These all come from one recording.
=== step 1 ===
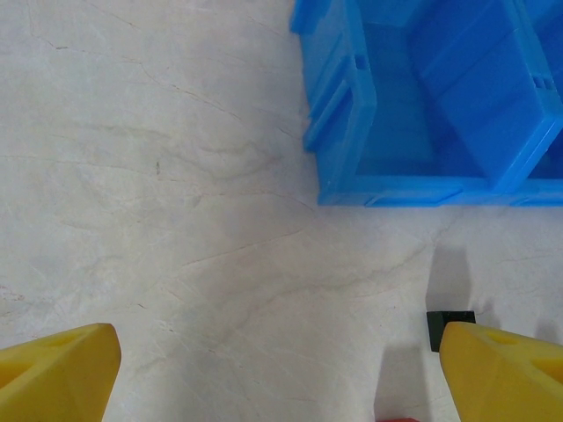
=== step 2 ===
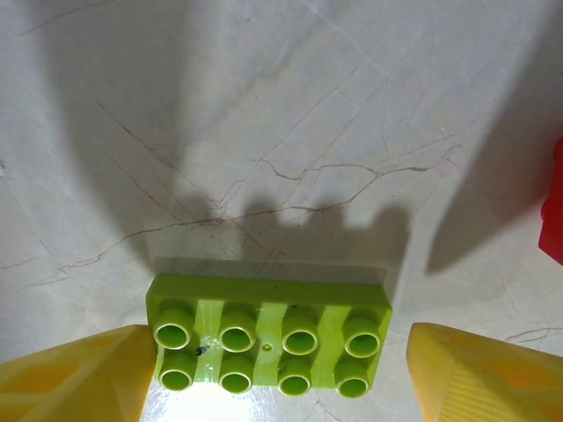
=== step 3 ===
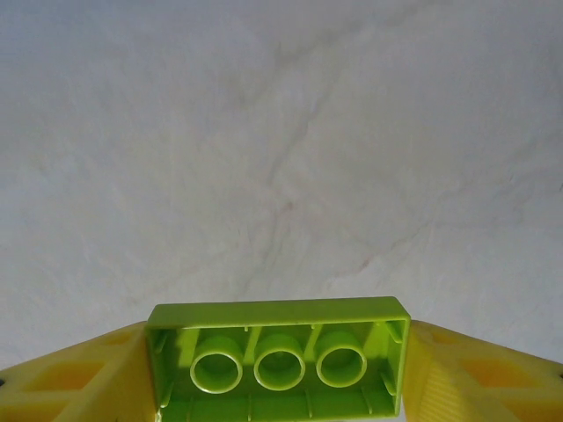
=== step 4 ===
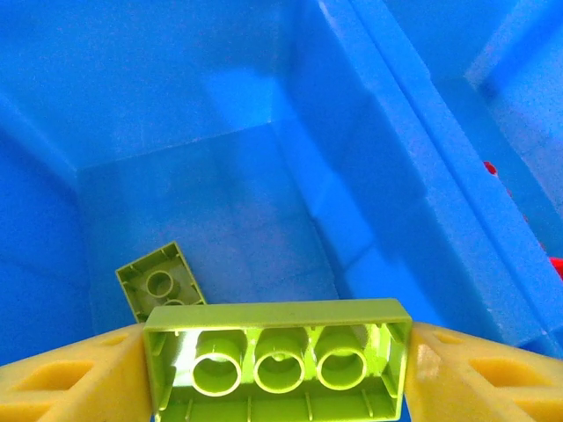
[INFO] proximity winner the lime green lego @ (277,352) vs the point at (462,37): The lime green lego @ (277,352).
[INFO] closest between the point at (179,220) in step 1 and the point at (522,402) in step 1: The point at (522,402) in step 1.
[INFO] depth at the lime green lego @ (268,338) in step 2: 9.2 centimetres.
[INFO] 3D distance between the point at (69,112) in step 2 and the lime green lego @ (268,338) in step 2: 7.3 centimetres.
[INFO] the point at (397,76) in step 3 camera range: 19.8 centimetres.
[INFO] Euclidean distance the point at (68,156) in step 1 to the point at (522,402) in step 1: 30.0 centimetres.
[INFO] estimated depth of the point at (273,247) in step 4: 19.6 centimetres.
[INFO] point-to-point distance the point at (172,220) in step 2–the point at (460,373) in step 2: 7.2 centimetres.
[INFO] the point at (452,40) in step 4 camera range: 22.0 centimetres.
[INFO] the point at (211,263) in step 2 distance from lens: 9.3 centimetres.
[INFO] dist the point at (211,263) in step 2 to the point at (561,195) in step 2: 8.5 centimetres.
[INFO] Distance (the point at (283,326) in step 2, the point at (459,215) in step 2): 5.3 centimetres.
